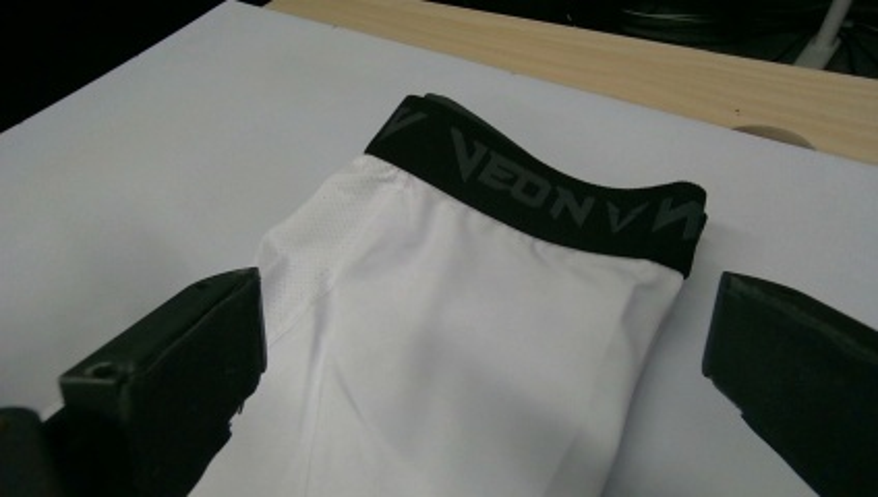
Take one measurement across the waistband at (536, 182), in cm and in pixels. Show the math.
Actual span ≈ 14.2 cm
Edge pixels: (381, 129), (698, 239)
Span in pixels = sqrt((698 - 381)^2 + (239 - 129)^2) = 336 px
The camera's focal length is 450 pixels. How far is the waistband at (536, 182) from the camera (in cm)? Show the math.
Distance from the camera = focal length * actual span / span in pixels = 450 * 14.2 / 336 = 19.0 cm
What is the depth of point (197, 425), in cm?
6.5
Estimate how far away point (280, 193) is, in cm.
27.0
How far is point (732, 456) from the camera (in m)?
0.140
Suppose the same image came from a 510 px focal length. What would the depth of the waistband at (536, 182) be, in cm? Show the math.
Distance from the camera = focal length * actual span / span in pixels = 510 * 14.2 / 336 = 21.6 cm
